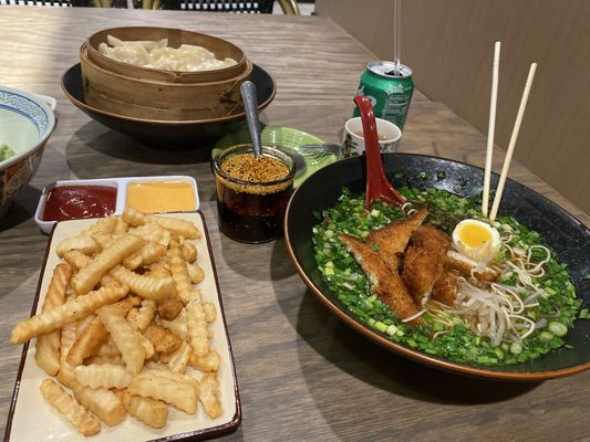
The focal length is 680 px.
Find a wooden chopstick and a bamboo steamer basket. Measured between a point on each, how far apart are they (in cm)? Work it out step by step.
Wooden chopstick: at (490, 129), depth ≈ 67.3 cm
Bamboo steamer basket: at (162, 90), depth ≈ 66.5 cm
Offset across the image ≈ 32.6 cm
Depth offset = 67.3 - 66.5 = 0.8 cm
Straight-line distance = sqrt(offset across the image^2 + depth offset^2) = sqrt(32.6^2 + 0.8^2) = 32.6 cm
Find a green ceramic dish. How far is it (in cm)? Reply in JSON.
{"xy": [283, 143], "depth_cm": 77.8}
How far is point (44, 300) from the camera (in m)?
0.53
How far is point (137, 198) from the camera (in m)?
0.65
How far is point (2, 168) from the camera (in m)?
0.56
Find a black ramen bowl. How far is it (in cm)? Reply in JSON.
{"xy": [168, 129], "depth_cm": 68.3}
